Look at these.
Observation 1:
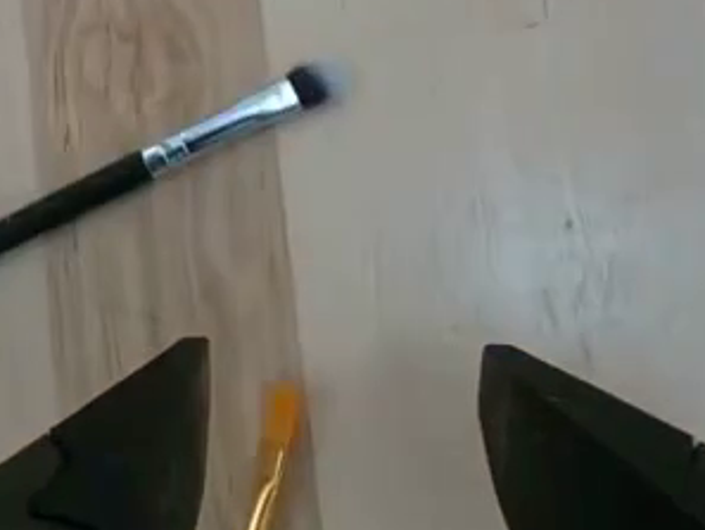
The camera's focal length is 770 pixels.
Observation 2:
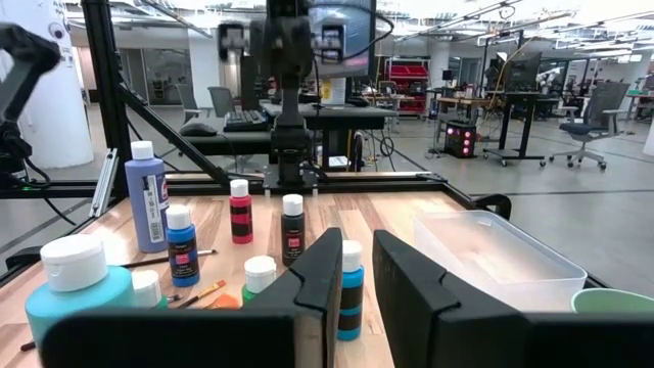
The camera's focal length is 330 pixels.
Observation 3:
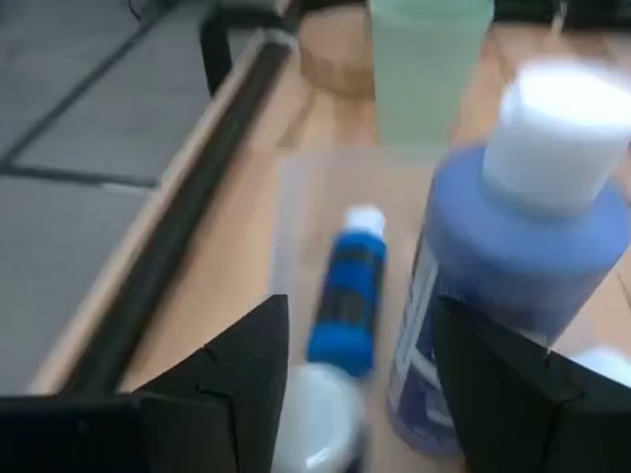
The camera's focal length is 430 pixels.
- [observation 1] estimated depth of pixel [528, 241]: 5.6in
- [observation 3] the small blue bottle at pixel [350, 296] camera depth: 8.3in
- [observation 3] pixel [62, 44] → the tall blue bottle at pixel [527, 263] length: 130.5in
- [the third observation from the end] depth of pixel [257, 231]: 5.5in
